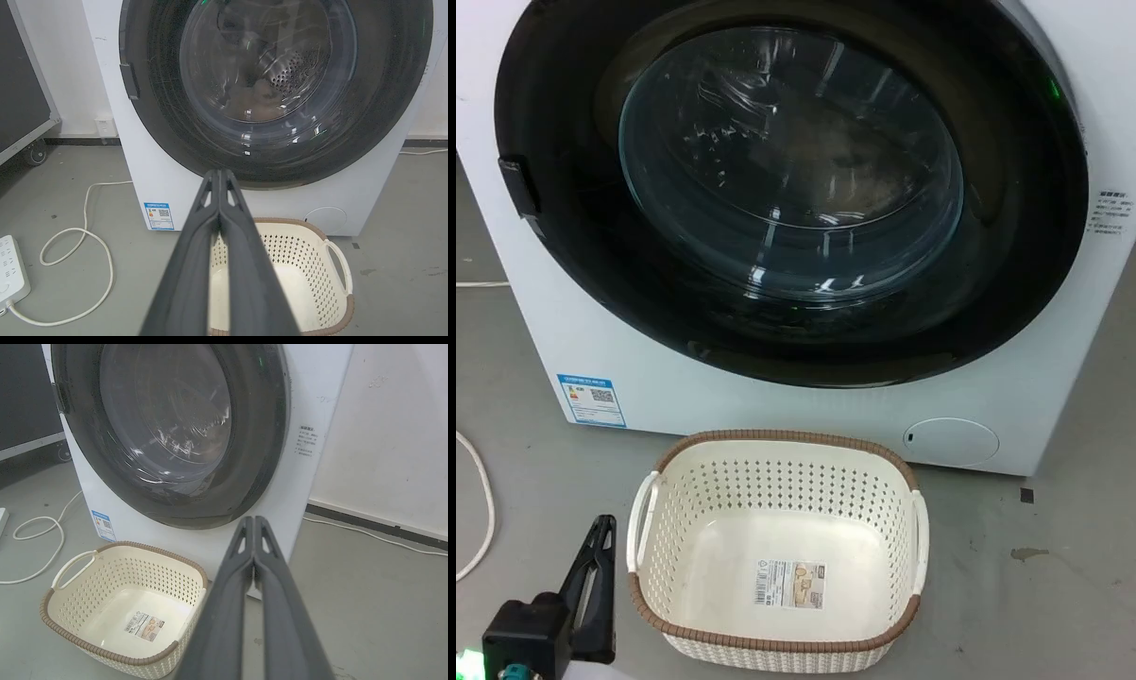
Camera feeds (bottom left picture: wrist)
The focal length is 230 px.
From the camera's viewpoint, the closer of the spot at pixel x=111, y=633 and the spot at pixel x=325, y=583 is the spot at pixel x=111, y=633.
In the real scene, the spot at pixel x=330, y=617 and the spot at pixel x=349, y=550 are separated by 326 millimetres, point to point.
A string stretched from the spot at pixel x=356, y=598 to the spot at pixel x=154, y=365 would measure 801 millimetres.
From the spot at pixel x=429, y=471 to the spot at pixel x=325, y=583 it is 558 millimetres.
